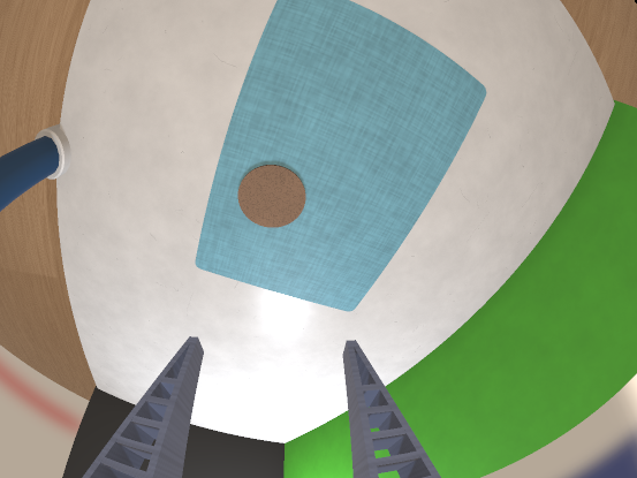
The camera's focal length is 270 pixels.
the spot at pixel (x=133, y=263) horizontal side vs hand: left
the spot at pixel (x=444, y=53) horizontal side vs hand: right
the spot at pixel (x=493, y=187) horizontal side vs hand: right
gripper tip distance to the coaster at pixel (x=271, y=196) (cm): 27
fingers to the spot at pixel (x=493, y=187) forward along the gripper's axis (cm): 27
